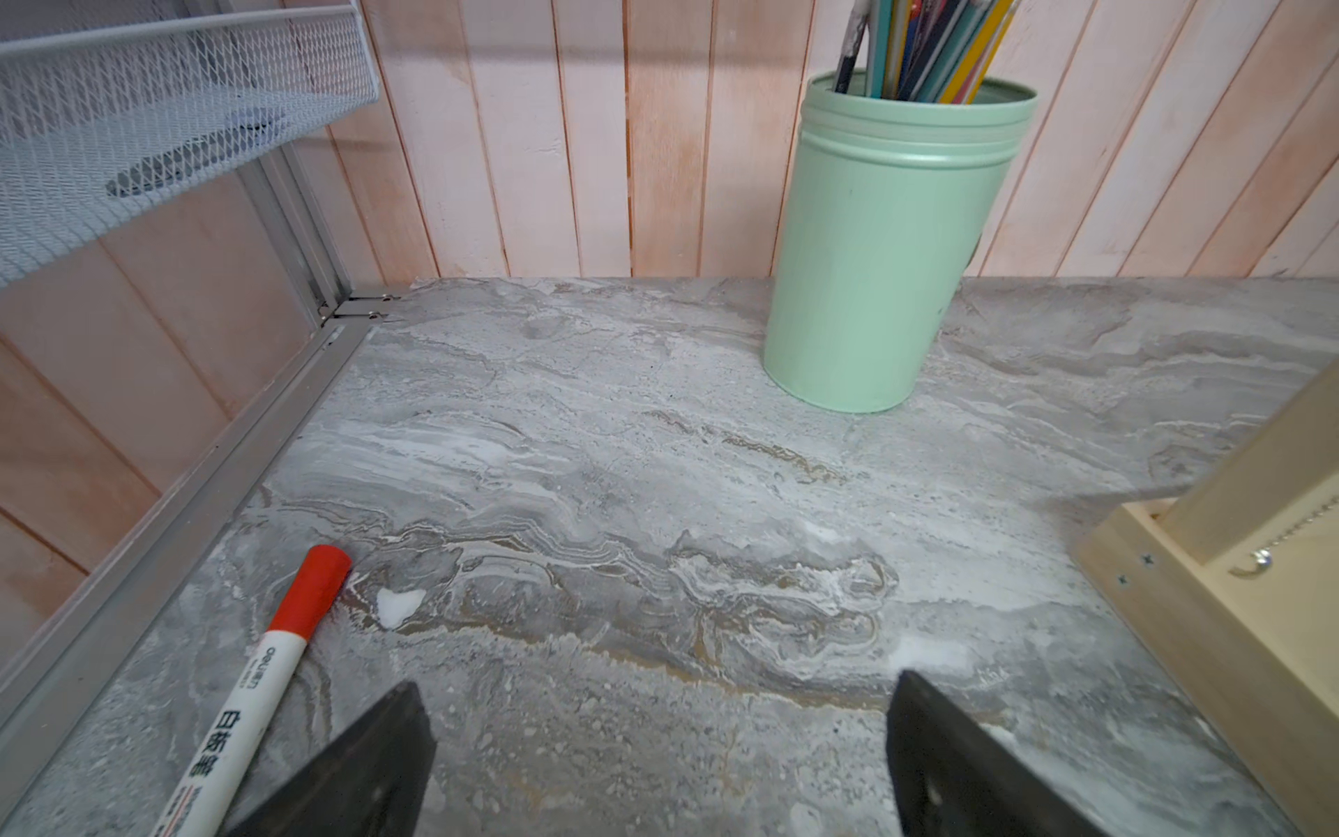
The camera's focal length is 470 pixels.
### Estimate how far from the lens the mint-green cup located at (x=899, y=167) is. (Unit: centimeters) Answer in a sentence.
From the lens, the mint-green cup located at (x=899, y=167) is about 20.4 centimeters away.

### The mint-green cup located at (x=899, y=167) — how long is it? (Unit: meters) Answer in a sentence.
Based on the photo, the length of the mint-green cup located at (x=899, y=167) is estimated at 0.153 meters.

